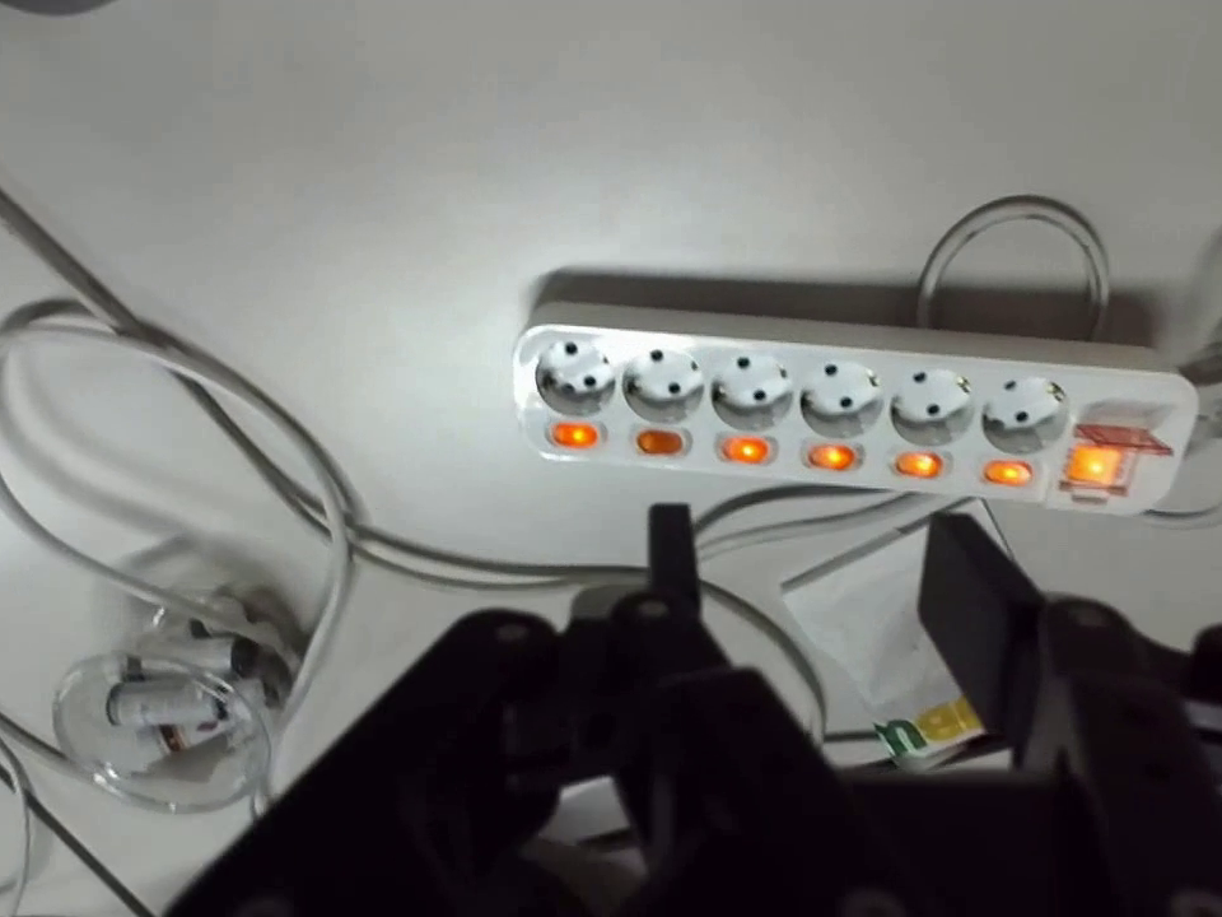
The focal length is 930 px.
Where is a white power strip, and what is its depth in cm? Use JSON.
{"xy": [768, 399], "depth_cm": 45.6}
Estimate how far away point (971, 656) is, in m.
0.147
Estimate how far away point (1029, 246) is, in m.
0.444
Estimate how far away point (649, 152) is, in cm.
42.9
